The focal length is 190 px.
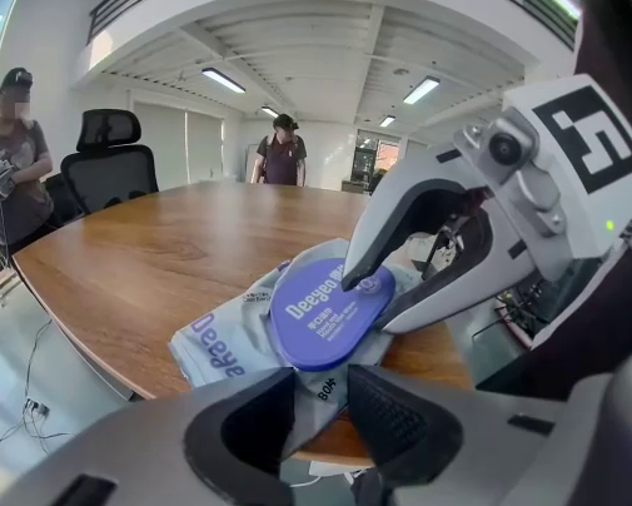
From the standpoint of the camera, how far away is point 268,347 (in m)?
0.102

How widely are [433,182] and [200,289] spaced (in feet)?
0.716

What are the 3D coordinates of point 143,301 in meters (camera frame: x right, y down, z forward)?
(-0.174, 0.044, 0.147)

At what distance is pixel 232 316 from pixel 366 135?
615.7 cm

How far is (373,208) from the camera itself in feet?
0.376

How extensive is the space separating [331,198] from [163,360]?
68.4cm

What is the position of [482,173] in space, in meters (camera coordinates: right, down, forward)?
(0.097, -0.050, 0.087)

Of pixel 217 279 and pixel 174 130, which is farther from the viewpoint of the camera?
pixel 174 130

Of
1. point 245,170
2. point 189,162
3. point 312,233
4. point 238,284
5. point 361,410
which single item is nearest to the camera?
point 361,410

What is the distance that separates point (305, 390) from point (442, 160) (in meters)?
0.161

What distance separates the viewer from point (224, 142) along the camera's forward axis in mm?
4894

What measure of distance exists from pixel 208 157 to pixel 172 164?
48.59 inches

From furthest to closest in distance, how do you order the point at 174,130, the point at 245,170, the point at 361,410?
the point at 245,170
the point at 174,130
the point at 361,410

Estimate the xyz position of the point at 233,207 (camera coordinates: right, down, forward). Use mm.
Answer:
(-216, -123, 473)

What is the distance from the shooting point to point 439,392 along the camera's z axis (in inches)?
2.03

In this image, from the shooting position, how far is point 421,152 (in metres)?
0.110

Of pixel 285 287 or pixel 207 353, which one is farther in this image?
pixel 285 287

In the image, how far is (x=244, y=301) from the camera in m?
0.134

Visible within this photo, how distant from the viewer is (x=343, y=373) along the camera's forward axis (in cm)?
10.3

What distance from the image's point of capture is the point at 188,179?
4.114m

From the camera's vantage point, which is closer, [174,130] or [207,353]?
[207,353]

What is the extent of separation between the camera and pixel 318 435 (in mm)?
76

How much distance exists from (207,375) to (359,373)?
0.283 feet
